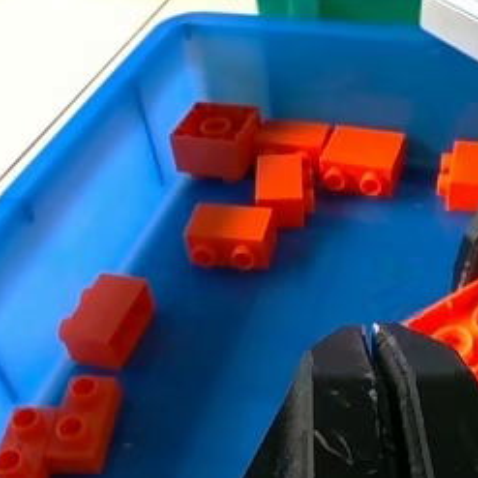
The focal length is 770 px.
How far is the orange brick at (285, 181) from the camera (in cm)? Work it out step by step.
True span ≈ 3.0 cm
Endpoints: (285, 155), (285, 227)
Span in the image = 227 - 155 = 72 px
Distance = focal length × true span / span in the image = 770 × 3.0 / 72 = 32.1 cm
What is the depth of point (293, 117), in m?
0.33
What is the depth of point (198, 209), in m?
0.29
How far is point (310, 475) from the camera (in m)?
0.07
